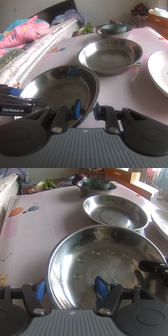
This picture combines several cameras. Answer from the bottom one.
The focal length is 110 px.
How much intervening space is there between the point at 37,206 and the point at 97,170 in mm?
1504

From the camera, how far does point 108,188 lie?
394mm

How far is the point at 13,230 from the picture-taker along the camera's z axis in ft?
0.90

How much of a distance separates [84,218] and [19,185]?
4.977ft

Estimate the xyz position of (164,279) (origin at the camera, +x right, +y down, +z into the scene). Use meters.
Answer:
(0.120, 0.039, 0.128)

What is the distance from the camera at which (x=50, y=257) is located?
0.15 m

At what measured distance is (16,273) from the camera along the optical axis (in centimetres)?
19.0

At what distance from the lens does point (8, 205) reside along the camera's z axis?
62.7 centimetres

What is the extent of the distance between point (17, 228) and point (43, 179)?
168.4 cm

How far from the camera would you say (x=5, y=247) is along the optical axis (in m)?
0.23

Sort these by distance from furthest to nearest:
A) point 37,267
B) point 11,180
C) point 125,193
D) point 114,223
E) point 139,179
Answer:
1. point 139,179
2. point 11,180
3. point 125,193
4. point 114,223
5. point 37,267

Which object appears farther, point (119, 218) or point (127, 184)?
point (127, 184)

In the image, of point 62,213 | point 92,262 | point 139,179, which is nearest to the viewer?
point 92,262

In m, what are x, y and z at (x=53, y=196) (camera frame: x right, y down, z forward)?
(-0.125, -0.236, 0.414)

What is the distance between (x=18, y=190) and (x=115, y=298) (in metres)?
1.62

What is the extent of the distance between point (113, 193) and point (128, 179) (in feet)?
2.25

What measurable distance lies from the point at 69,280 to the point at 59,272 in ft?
0.06

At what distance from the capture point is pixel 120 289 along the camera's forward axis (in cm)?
9.2

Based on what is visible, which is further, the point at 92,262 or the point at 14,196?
the point at 14,196

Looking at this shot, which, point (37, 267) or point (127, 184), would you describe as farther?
point (127, 184)

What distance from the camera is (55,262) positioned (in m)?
0.15

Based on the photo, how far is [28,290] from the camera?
0.267 feet

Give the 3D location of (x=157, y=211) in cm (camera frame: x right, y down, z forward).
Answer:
(27.6, -14.7, 32.2)
